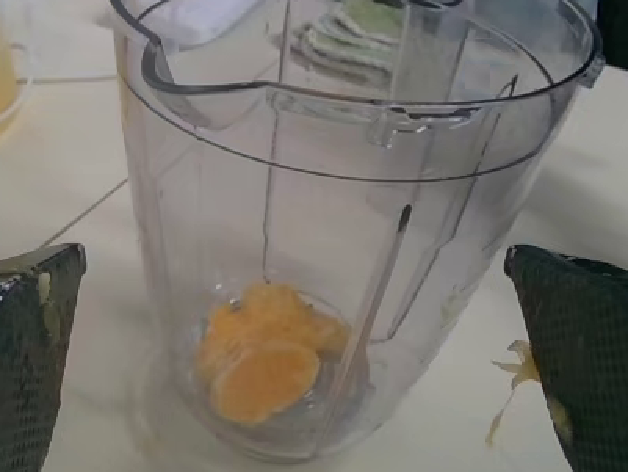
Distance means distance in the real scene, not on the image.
How far are pixel (5, 85) and pixel (467, 187) from each other? 362 mm.
Depth-wise, which is further back, pixel (30, 58) or pixel (284, 39)? Pixel (30, 58).
depth from camera for pixel (467, 187) 140 mm.
What is the distance between the camera and pixel (5, 85)? 394 mm.
is the camera less than 50 mm away from pixel (591, 432)
Write 1 for yes and 0 for no. 0
